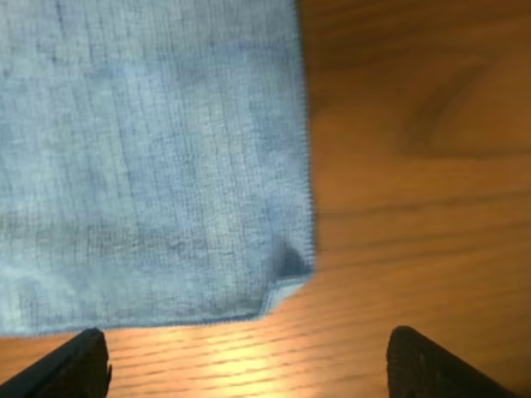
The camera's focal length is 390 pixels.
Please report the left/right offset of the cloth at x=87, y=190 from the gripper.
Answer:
left: 9.1 centimetres
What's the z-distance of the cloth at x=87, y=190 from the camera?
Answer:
22.6 centimetres
